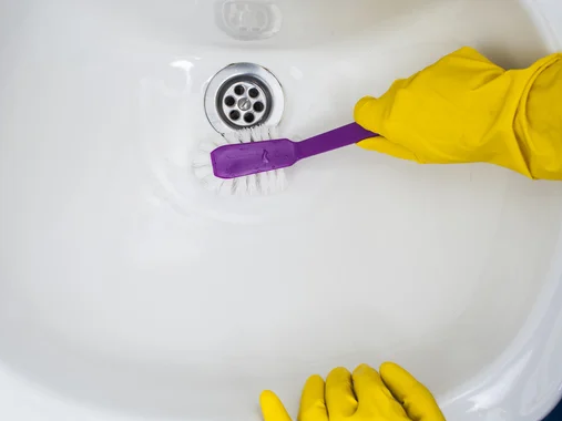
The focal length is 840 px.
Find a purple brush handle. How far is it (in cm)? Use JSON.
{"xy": [333, 140], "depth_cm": 69.7}
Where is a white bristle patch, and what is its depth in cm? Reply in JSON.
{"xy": [243, 182], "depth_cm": 72.8}
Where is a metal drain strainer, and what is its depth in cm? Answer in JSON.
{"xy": [243, 98], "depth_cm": 73.7}
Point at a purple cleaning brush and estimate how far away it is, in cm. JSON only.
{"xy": [279, 152], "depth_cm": 71.3}
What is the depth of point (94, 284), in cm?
65.6
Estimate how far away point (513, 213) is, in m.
0.651
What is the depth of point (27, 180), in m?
0.639
